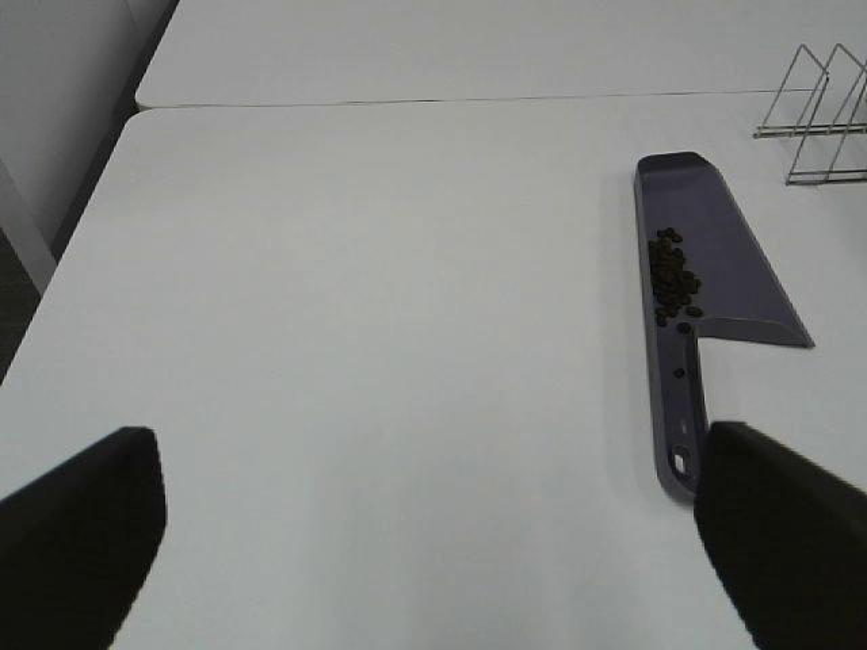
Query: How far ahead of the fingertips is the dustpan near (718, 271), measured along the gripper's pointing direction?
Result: 360 mm
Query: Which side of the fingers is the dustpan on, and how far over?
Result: 215 mm right
